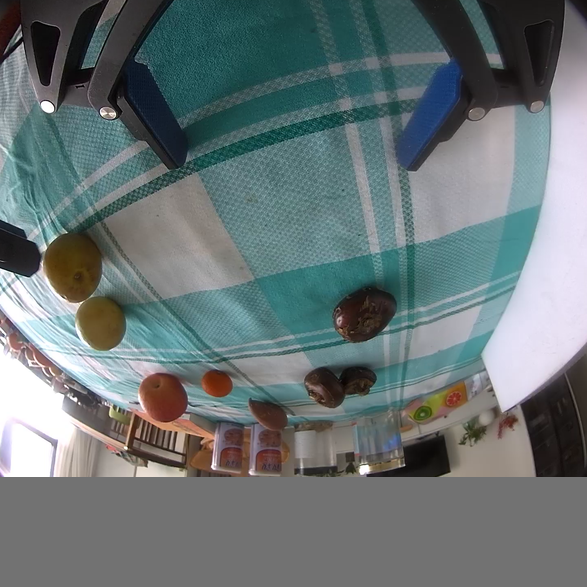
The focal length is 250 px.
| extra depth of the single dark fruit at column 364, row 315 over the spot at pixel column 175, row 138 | 0.06 m. |
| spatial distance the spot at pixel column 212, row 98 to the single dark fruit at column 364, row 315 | 0.15 m. |
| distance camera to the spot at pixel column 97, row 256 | 0.14 m. |
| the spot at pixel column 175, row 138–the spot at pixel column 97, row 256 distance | 0.11 m. |
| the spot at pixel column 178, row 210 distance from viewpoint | 0.13 m. |
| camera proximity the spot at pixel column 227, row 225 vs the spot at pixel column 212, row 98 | The spot at pixel column 212, row 98. |
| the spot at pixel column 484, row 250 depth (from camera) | 0.14 m. |
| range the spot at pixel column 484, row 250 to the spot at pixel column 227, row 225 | 0.17 m. |
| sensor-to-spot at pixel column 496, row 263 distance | 0.15 m. |
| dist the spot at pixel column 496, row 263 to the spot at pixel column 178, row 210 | 0.23 m. |
